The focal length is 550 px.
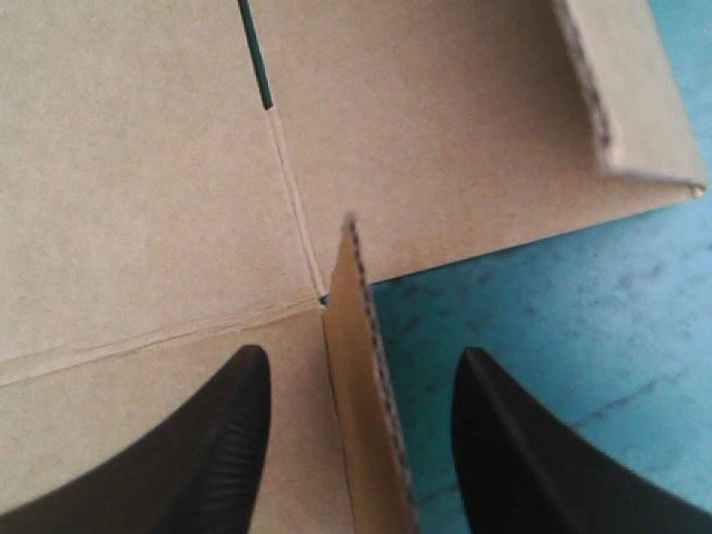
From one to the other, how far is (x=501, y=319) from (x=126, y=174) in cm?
13.1

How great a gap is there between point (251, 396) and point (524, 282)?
0.284 ft

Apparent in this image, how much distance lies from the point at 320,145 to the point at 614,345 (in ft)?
0.331

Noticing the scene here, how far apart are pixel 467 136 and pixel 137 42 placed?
0.117m

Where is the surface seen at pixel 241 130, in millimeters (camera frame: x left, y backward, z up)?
(36, -178, 36)

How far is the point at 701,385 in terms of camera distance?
0.465 feet

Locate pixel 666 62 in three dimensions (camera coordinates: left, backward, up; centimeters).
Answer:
(-8.3, -14.8, 4.8)

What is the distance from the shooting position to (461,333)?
158 millimetres

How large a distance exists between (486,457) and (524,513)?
20 millimetres

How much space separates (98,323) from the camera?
0.611 feet

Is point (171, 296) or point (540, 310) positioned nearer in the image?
point (540, 310)

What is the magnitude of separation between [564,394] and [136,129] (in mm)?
158

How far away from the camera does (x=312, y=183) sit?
170 millimetres

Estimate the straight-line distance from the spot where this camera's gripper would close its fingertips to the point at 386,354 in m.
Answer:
0.041

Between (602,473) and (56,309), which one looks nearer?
(602,473)

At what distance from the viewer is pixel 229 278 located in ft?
0.576

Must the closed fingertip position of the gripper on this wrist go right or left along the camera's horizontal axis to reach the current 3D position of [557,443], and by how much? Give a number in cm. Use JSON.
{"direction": "right", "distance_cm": 2.9}

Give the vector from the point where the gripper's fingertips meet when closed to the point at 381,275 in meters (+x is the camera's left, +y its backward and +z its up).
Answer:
(-0.006, -0.041, 0.022)

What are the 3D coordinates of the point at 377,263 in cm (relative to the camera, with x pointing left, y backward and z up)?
(-0.7, -16.4, -0.7)

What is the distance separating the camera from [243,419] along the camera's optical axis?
0.097 meters

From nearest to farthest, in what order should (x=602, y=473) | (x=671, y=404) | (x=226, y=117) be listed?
(x=602, y=473), (x=671, y=404), (x=226, y=117)

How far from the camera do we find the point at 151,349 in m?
0.180

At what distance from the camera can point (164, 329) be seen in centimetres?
18.0

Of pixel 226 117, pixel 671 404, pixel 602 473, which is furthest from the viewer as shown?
pixel 226 117

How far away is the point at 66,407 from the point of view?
0.187 m

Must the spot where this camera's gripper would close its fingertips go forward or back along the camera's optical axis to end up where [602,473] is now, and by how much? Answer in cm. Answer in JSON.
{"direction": "back", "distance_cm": 4.8}
